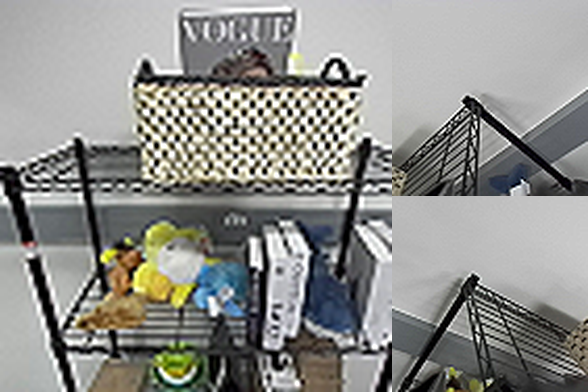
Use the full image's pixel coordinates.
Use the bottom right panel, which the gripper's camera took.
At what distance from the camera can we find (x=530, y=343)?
0.742 meters

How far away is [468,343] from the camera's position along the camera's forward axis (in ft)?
2.194

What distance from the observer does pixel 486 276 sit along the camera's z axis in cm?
59.2

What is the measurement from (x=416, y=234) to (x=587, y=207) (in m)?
0.482

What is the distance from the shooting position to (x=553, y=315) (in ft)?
2.398

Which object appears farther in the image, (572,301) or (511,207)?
(572,301)

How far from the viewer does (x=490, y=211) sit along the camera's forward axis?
50.5cm

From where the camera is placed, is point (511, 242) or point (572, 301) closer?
point (511, 242)

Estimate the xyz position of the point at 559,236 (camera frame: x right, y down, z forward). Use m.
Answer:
(0.205, -0.170, 0.586)

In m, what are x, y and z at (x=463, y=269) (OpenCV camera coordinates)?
(-0.080, -0.073, 0.567)

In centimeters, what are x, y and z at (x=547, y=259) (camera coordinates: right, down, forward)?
(17.8, -10.8, 61.3)

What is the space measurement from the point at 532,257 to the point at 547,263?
0.187 feet

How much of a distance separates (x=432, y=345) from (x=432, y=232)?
14.13 inches

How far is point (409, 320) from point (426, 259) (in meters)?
0.206

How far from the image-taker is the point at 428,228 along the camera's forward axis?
0.487m

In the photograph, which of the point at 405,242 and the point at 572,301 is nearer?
the point at 405,242

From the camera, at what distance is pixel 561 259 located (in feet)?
2.047

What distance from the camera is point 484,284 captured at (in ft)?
1.973

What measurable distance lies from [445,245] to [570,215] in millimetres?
364

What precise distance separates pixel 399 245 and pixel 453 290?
209mm

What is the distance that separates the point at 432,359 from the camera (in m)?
0.658
